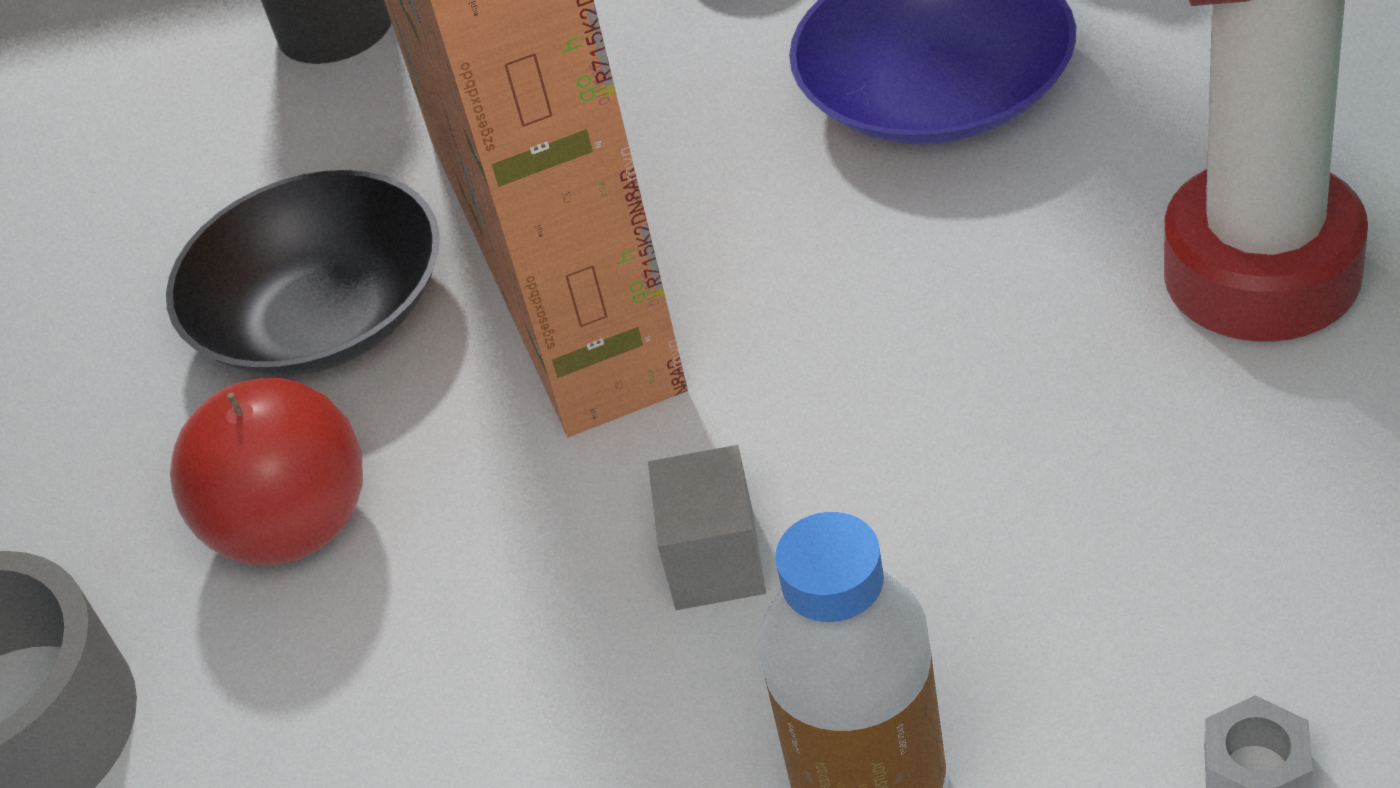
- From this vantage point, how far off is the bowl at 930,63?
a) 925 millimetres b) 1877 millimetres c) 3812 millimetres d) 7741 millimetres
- a)
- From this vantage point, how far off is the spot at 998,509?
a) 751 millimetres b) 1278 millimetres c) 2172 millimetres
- a)
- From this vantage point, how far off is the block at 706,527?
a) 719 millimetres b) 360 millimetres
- a)
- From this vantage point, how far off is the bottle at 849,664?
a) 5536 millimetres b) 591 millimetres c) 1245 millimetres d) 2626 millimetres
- b)
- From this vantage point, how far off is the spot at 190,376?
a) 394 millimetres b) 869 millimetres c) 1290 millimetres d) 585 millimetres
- b)
